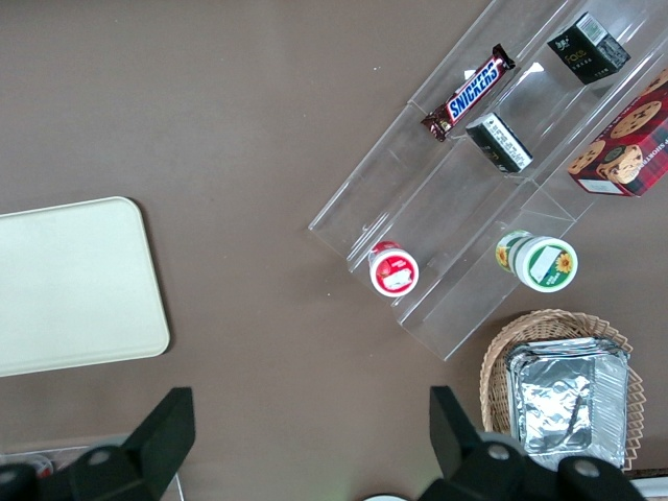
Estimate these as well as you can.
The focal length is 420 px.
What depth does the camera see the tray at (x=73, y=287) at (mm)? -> 645 millimetres
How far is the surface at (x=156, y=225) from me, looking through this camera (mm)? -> 623 millimetres
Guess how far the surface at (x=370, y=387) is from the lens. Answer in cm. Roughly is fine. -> 66 centimetres
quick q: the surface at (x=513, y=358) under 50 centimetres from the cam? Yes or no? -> no
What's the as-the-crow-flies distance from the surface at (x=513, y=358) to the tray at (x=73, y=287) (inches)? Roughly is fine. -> 26 inches
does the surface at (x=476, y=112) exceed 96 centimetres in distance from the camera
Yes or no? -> no
